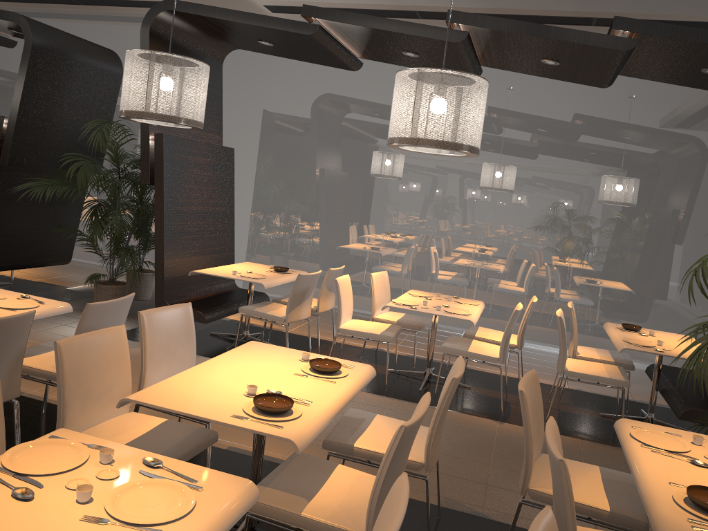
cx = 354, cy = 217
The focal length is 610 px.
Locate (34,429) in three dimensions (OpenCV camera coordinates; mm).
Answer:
(-1916, 1272, 3662)

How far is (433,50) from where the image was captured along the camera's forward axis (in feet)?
17.6

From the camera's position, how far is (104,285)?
645cm

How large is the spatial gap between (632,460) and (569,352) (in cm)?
317

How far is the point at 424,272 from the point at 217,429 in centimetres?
443

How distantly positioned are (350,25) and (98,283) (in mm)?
3850

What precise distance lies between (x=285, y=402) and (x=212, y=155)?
4.39 m

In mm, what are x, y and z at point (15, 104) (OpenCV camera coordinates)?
(-3391, -1128, 6124)

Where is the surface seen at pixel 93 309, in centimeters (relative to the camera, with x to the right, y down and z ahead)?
(-143, 51, 337)

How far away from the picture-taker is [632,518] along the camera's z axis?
2.50m

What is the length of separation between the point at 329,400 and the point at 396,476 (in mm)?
535

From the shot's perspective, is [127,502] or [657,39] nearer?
[127,502]

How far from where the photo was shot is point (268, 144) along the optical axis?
338 inches

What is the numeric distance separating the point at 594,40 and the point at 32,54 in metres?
5.25

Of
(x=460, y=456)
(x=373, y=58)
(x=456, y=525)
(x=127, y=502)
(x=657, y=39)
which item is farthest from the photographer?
(x=373, y=58)

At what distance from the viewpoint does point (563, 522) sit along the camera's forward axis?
202cm

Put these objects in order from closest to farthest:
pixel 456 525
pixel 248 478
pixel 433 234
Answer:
pixel 456 525 → pixel 248 478 → pixel 433 234

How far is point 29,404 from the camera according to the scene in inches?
158

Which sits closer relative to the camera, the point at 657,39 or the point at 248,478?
the point at 248,478

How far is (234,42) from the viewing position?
21.6ft

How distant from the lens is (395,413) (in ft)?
15.5

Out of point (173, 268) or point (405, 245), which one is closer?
point (173, 268)

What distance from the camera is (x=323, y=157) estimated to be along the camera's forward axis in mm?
8364
